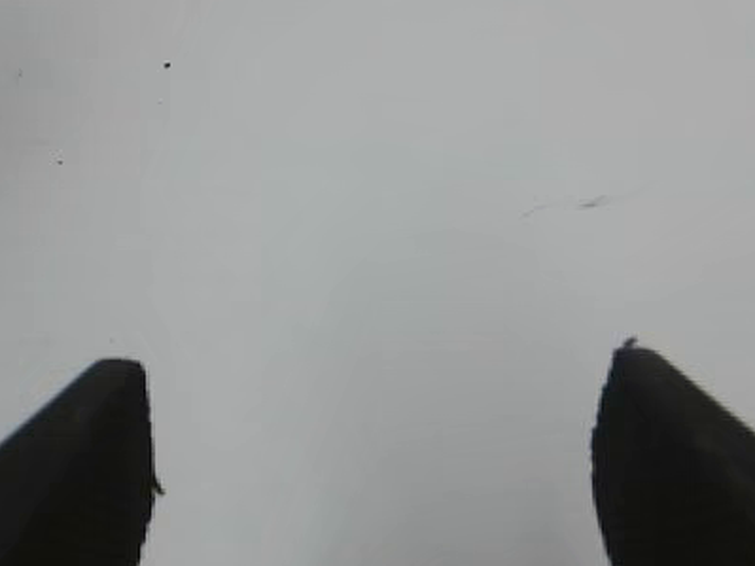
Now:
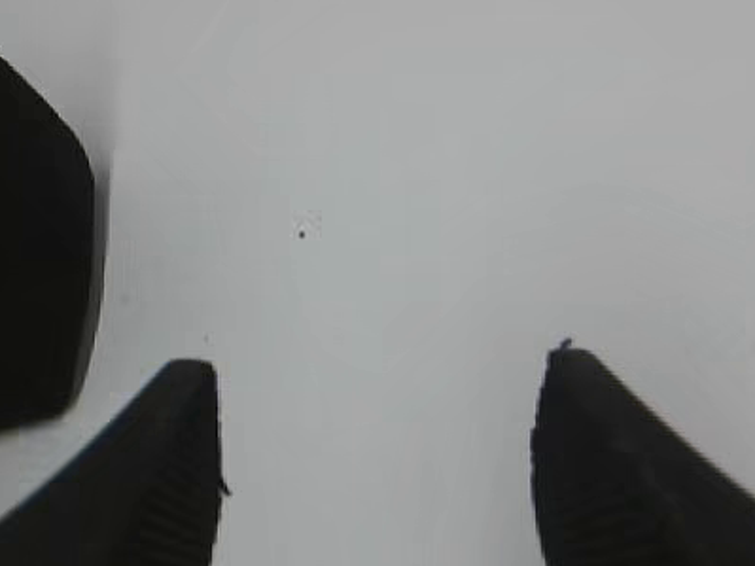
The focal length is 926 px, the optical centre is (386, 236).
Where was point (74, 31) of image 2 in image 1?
out of view
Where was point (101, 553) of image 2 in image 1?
on the gripper
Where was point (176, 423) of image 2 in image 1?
on the gripper
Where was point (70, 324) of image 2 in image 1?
out of view
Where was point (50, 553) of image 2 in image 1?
on the gripper
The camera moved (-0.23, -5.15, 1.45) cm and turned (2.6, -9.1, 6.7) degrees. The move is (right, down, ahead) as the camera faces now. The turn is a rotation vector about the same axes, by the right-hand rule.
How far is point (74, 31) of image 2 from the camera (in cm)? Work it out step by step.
In image 1: out of view, so can't triangulate
Depth by eye ≈ 56.7 cm
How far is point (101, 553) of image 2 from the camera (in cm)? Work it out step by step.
In image 1: it moves with the camera, so can't triangulate
Depth by eye ≈ 7.6 cm
